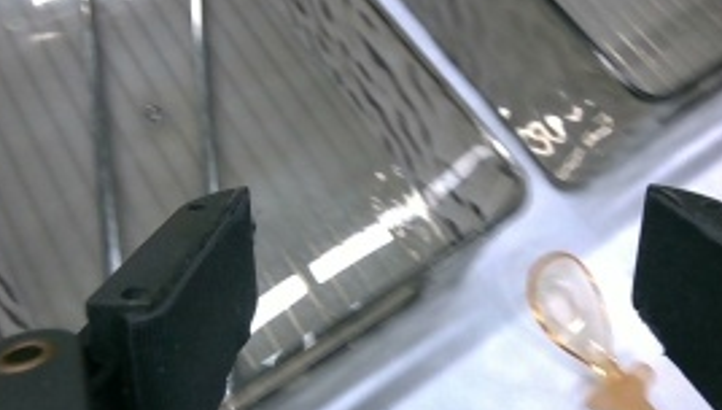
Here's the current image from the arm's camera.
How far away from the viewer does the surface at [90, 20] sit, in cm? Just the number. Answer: 27.0
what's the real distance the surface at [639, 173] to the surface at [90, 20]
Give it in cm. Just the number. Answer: 25.6
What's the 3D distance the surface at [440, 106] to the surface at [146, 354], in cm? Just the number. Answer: 13.5
